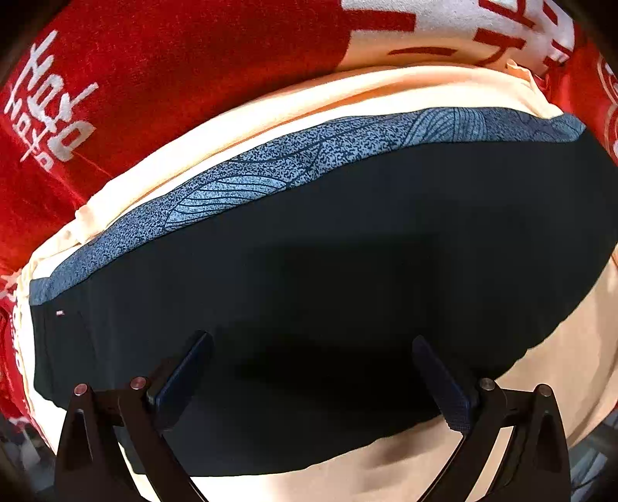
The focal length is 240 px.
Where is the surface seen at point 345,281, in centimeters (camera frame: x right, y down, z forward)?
(2.2, 1.2, 15.1)

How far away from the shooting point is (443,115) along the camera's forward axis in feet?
0.506

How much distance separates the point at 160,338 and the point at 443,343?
0.707ft

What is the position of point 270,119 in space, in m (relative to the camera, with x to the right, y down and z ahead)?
(-0.032, -0.112, 0.161)

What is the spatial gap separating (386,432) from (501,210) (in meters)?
0.189

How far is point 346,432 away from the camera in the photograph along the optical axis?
0.440 ft

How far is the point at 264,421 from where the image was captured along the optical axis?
14.1 cm

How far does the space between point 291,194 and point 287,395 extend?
0.456ft

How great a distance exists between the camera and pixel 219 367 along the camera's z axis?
15.2cm

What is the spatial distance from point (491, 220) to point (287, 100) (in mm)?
183

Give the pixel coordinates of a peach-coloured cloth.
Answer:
[560,367]

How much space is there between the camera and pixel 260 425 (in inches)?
5.53

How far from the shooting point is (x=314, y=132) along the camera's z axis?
16.3 centimetres

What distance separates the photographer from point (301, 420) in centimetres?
13.7

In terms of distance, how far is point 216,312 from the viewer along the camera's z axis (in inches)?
6.25
